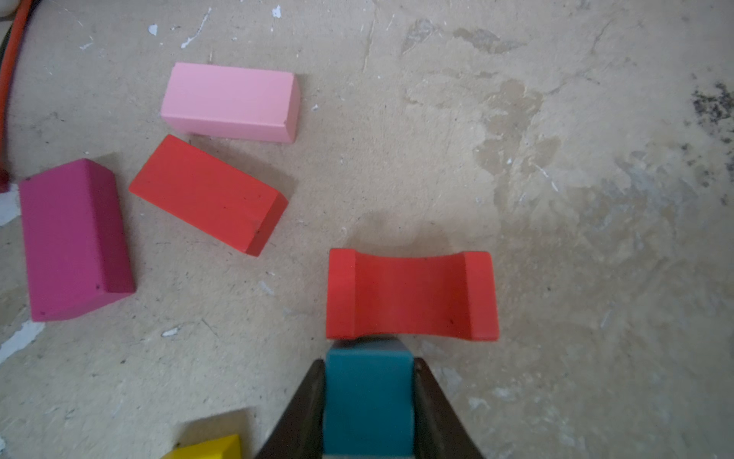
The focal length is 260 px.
Give a pixel on the red arch, and its distance along the optical axis in inches. Return JSON. -> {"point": [410, 293], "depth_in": 3.9}
Which would the camera see as farther away: the blue cube or the spot at pixel (642, 245)? Return JSON. -> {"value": "spot at pixel (642, 245)"}
